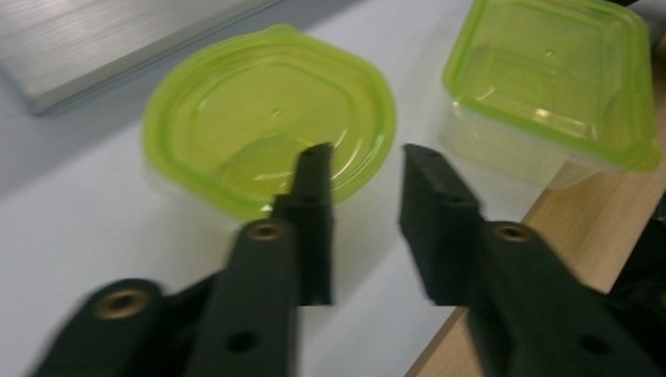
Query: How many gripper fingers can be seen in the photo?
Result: There are two gripper fingers.
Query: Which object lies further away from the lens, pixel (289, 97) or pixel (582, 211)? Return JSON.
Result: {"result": "pixel (582, 211)"}
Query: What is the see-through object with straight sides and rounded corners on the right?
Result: It is a rectangular plastic container with a lid.
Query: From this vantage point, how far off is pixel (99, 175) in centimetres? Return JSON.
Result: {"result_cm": 21.1}
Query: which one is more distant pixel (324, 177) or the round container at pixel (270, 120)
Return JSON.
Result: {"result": "round container at pixel (270, 120)"}
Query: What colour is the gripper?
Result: The gripper is black.
